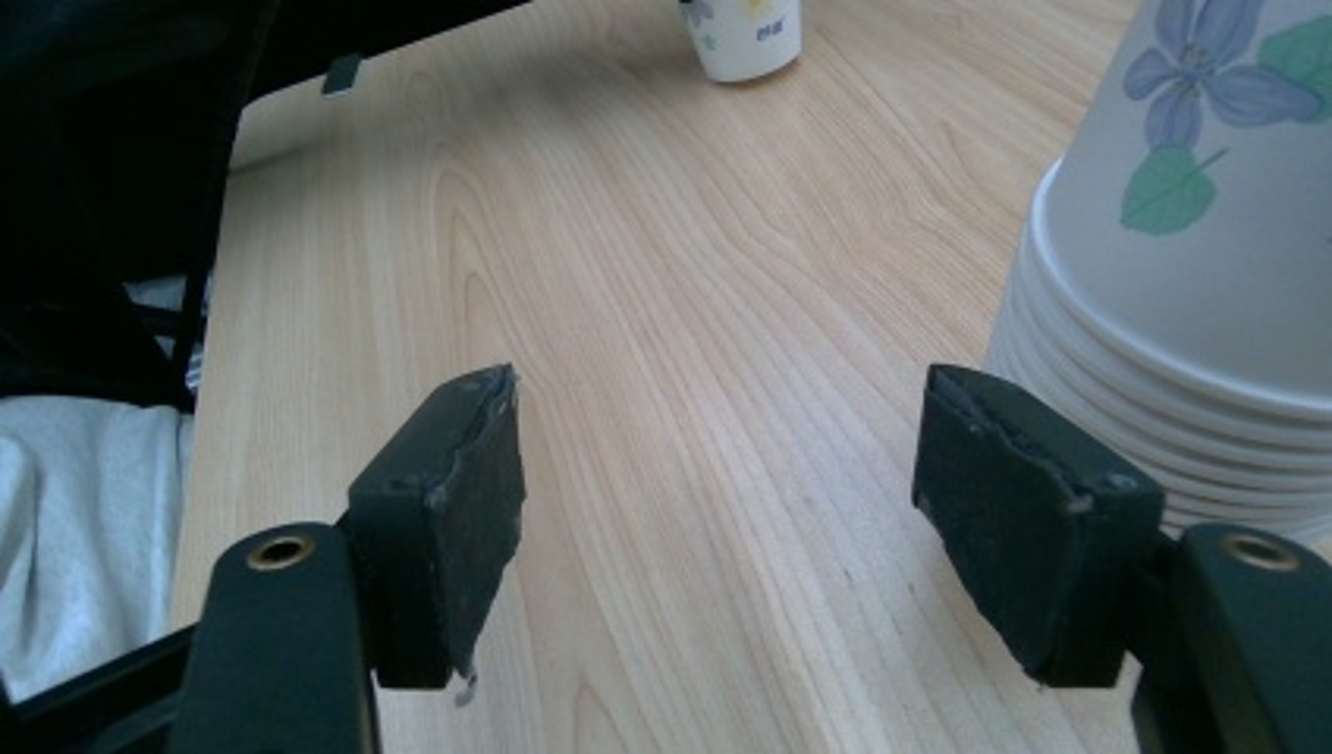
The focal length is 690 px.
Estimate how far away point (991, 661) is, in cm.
17.4
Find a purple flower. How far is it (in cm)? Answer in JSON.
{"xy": [1185, 70], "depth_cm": 8.6}
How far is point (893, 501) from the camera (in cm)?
20.5
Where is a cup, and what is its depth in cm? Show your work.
Location: (761, 39)
Edge pixels: (692, 40), (799, 40)
Span in pixels = 799 - 692 = 107 px
Real span ≈ 5.5 cm
Distance from the camera = focal length × real span / span in pixels = 690 × 5.5 / 107 = 35.5 cm
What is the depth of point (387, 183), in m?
0.361
